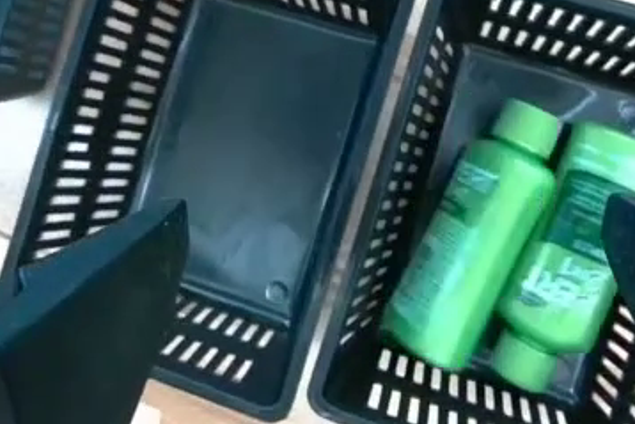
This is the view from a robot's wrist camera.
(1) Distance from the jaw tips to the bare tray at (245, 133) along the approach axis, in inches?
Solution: 5in.
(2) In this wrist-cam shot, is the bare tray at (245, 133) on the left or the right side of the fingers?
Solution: Left.
